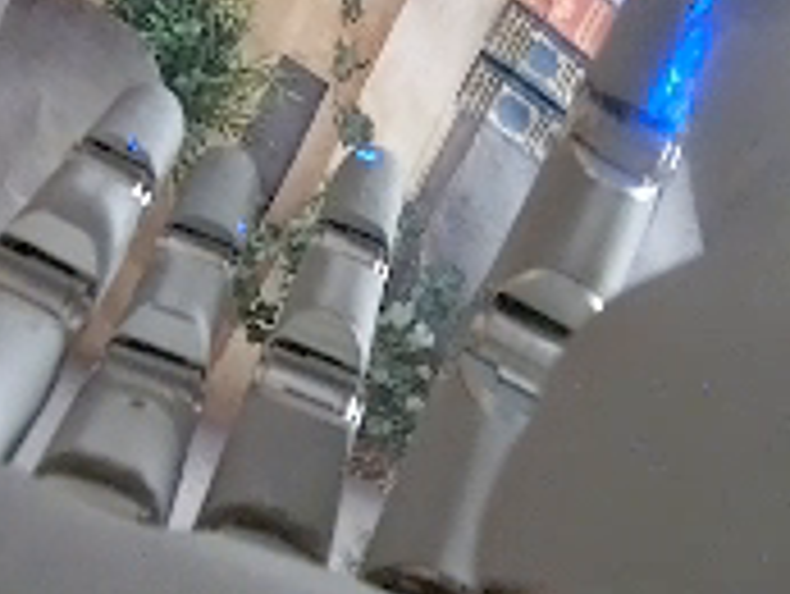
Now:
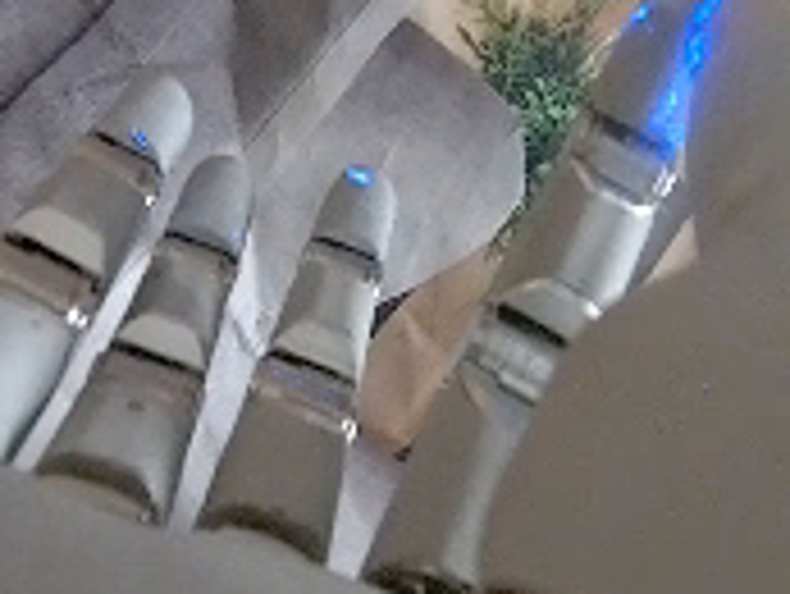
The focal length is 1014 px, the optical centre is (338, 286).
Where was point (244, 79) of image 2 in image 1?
out of view
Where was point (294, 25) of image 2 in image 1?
out of view
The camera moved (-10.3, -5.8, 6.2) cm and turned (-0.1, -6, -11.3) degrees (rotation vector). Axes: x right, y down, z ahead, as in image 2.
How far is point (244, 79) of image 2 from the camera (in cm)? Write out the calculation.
Same point in image 1: out of view, so can't triangulate
Depth by eye ≈ 50.0 cm
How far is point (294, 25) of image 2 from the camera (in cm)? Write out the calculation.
Same point in image 1: out of view, so can't triangulate
Depth by eye ≈ 48.5 cm
